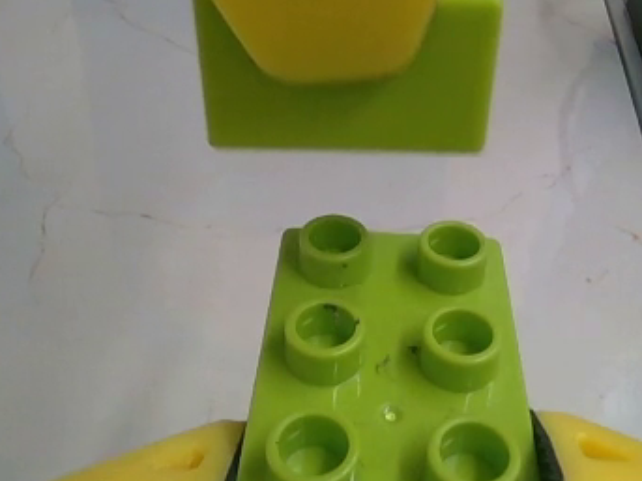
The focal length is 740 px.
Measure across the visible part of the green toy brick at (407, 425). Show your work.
Real size ≈ 3.1 cm
Endpoints: (248, 425), (530, 425)
Apparent size = 530 - 248 = 282 px
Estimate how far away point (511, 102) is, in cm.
35.9
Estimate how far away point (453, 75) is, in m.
0.080
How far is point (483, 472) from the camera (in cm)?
7.9
